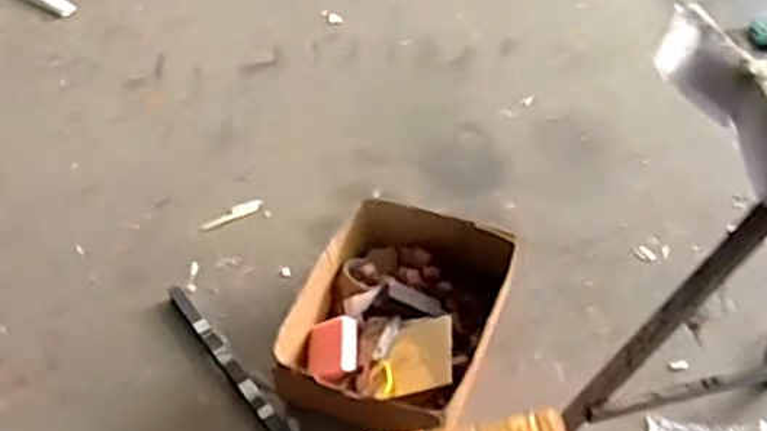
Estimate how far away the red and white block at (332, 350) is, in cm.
149.2
